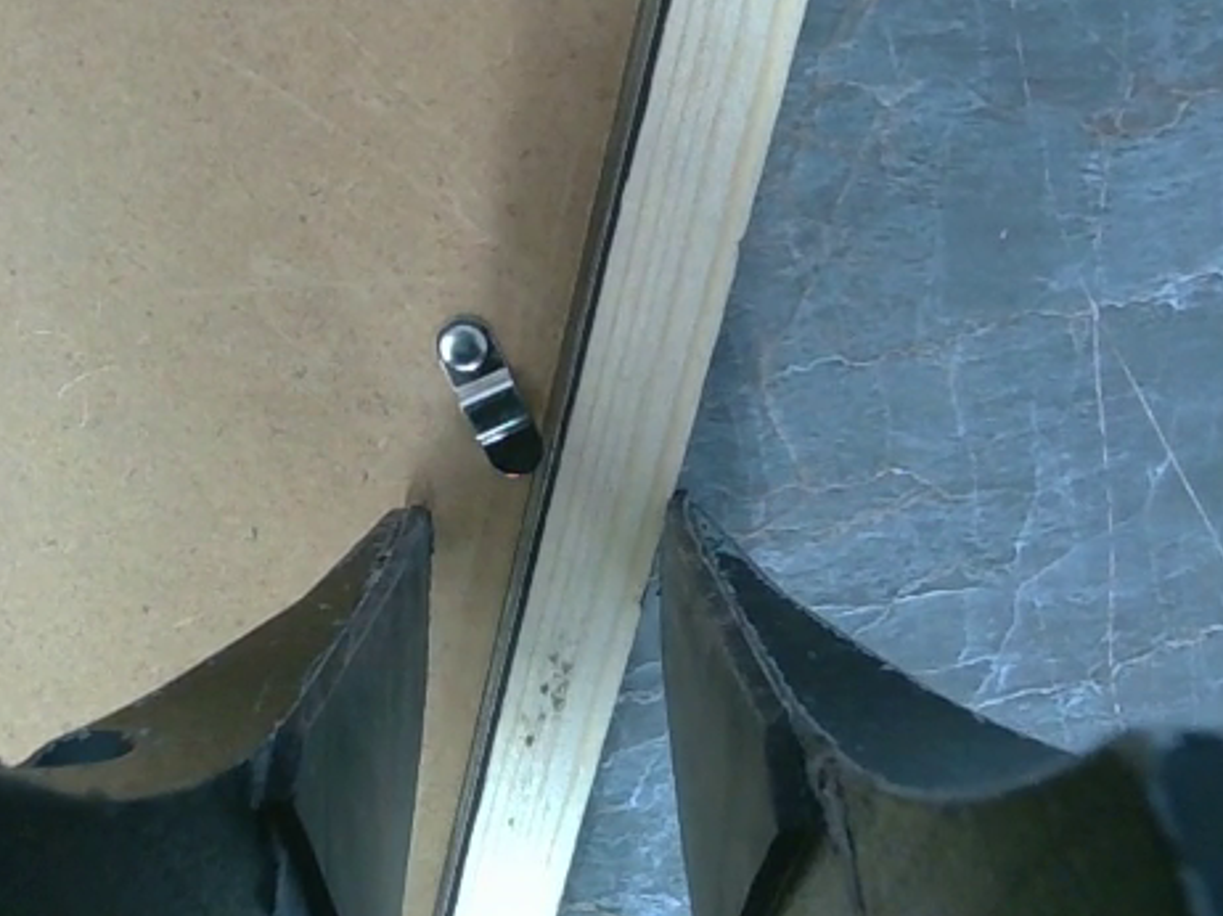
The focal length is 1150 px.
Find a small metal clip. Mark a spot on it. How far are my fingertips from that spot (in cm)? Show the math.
Where the fingertips would meet: pixel (543, 527), depth ≈ 15.0 cm
Small metal clip: pixel (493, 409), depth ≈ 14.7 cm
Ahead = object depth − fingertip depth = 14.7 − 15.0 = -0.3 cm
Right of the fingertips ≈ -0.6 cm
Down from the fingertips ≈ -1.5 cm
Distance = √(ahead² + right² + down²) = √((-0.3)² + (-0.6)² + (-1.5)²) = 1.6 cm
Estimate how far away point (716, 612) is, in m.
0.103
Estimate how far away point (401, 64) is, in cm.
13.4
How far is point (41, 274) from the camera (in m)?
0.139
